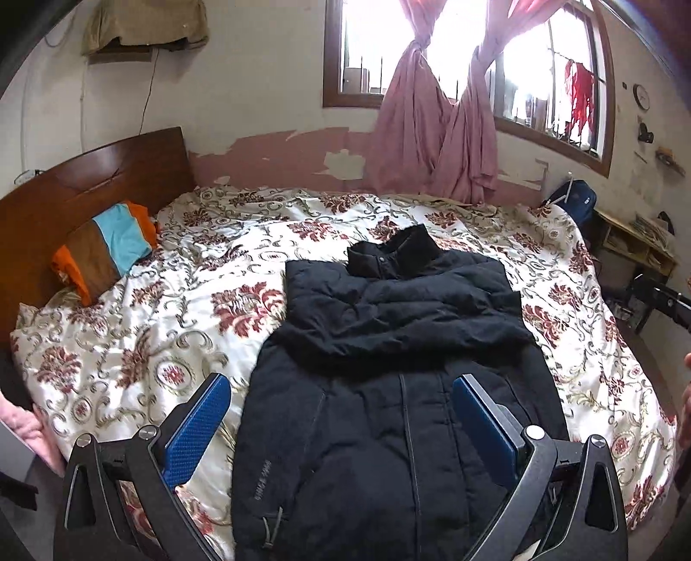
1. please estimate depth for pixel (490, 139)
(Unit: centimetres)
97.4 centimetres
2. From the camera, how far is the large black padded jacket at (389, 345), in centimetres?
41.1 centimetres
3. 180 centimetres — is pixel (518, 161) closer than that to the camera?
yes
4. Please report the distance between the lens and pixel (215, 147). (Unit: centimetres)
126.2 centimetres
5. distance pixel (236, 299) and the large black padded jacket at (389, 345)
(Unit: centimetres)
30.3 centimetres
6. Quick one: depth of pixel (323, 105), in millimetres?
1078 millimetres
